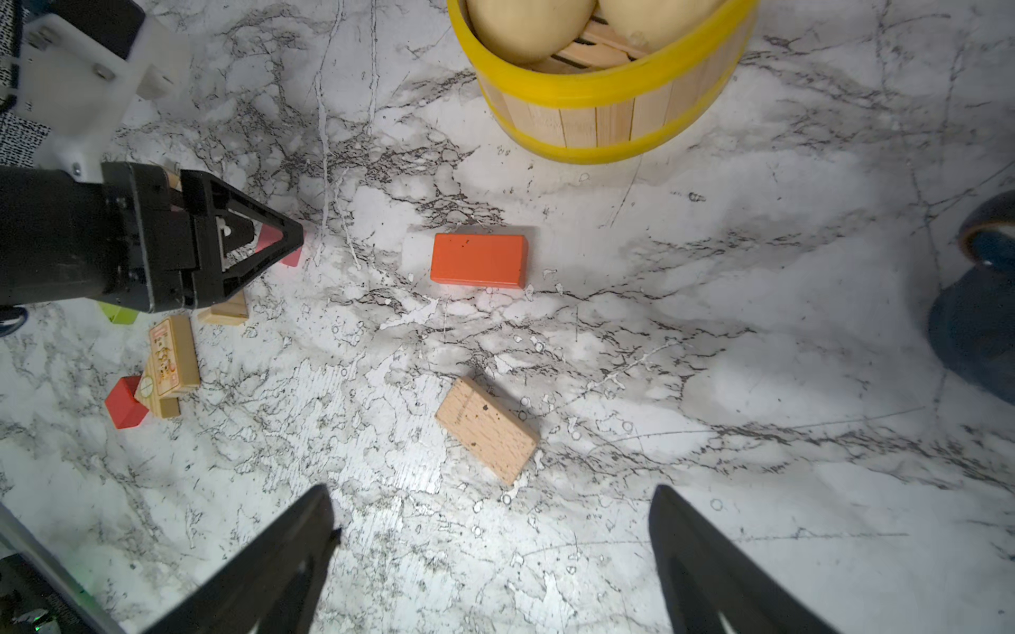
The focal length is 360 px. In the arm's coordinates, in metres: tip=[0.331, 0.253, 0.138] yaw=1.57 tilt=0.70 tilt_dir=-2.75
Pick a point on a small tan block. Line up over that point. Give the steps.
Small tan block: at (498, 439)
Where the gripper would land: (552, 431)
Offset right in the picture ≈ -0.029 m
Offset up in the picture ≈ -0.003 m
Picture right, in the arm's axes = (cos(yaw), sin(yaw)) = (cos(1.57), sin(1.57)) = (0.001, 1.000)
Picture up, in the arm's axes = (-sin(yaw), cos(yaw)) = (-1.000, 0.001)
Move = offset right × picture right + offset up × picture up = -0.029 × (0.001, 1.000) + (-0.003) × (-1.000, 0.001) = (0.003, -0.029) m
Target = tip + move = (0.331, 0.253) + (0.003, -0.029) = (0.334, 0.224) m
Distance to move = √(0.003² + (-0.029)²) = 0.029 m
Lined up already (within 0.02 m)? 0.029 ≥ 0.02, so no
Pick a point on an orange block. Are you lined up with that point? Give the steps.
Orange block: at (473, 260)
Where the gripper would land: (552, 431)
Offset right in the picture ≈ -0.043 m
Offset up in the picture ≈ 0.097 m
Picture right, in the arm's axes = (cos(yaw), sin(yaw)) = (cos(1.57), sin(1.57)) = (0.001, 1.000)
Picture up, in the arm's axes = (-sin(yaw), cos(yaw)) = (-1.000, 0.001)
Move = offset right × picture right + offset up × picture up = -0.043 × (0.001, 1.000) + 0.097 × (-1.000, 0.001) = (-0.097, -0.043) m
Target = tip + move = (0.331, 0.253) + (-0.097, -0.043) = (0.234, 0.210) m
Distance to move = √((-0.097)² + (-0.043)²) = 0.106 m
Lined up (within 0.02 m)? 0.106 ≥ 0.02, so no
